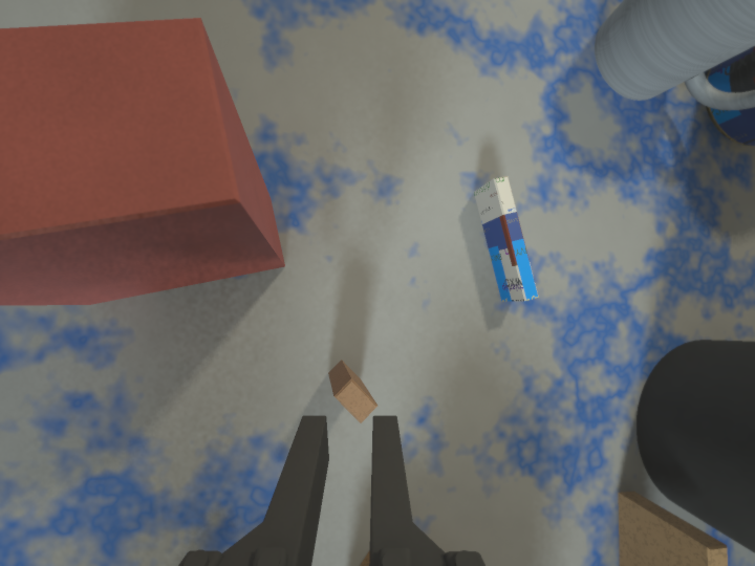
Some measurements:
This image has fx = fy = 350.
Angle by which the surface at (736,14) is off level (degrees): 86
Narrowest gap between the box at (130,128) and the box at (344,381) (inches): 2.4
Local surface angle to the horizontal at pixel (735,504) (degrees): 88
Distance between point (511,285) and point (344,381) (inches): 4.5
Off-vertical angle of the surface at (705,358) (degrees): 3
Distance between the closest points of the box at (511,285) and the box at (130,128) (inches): 4.8
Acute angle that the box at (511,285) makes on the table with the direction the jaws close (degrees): 76
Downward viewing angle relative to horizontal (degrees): 79
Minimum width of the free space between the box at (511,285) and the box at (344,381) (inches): 3.9
